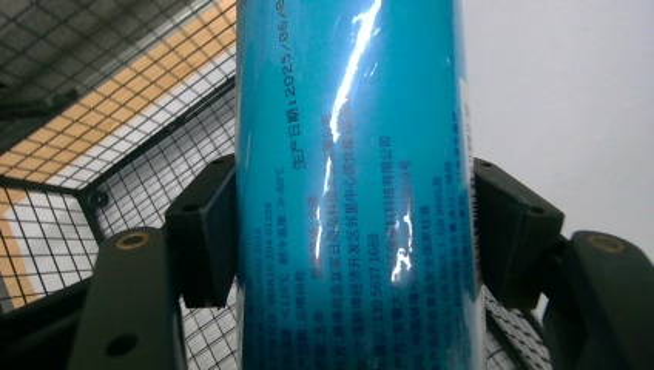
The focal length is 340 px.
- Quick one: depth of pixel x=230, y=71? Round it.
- That's 26 cm.
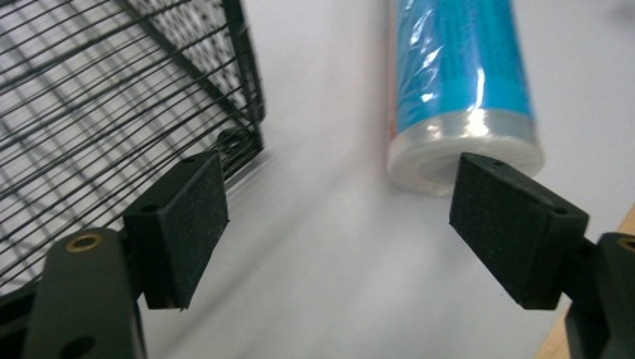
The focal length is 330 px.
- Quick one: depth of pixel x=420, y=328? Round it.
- That's 14 cm.
